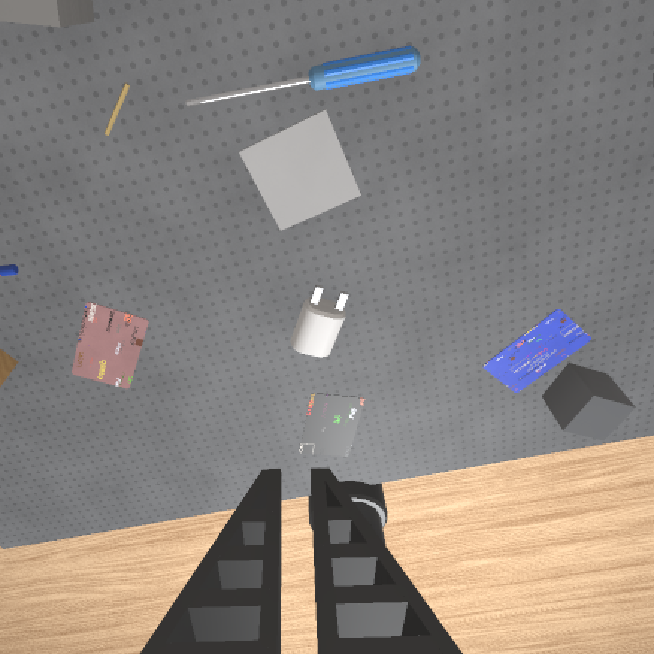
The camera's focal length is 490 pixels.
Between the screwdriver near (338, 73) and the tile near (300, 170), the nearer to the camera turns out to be the screwdriver.
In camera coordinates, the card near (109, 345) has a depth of 0.44 m.
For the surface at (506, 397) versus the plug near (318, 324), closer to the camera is the plug near (318, 324).
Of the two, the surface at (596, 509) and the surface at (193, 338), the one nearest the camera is the surface at (193, 338).
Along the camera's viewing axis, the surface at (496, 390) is 0.50 m out.
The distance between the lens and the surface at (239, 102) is 0.33 m.
